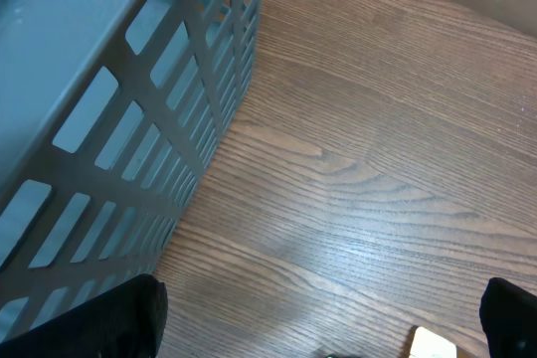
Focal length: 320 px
Does the grey basket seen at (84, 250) appear on the right-hand side relative to the gripper? Return a boolean.
false
